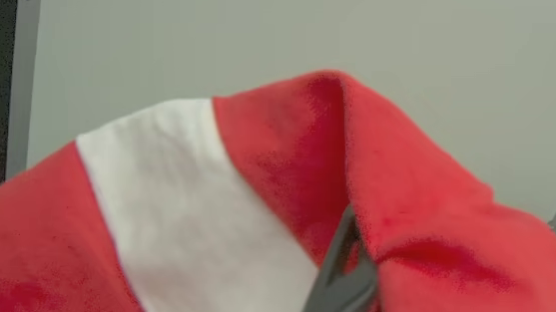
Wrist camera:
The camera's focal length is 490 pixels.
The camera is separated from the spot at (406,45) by 0.674 meters.
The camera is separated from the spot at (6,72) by 0.528 meters.
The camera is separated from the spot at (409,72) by 0.701 meters.
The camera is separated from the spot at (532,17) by 0.734 meters.
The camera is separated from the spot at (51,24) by 0.518 meters.
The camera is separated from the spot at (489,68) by 0.755 meters.
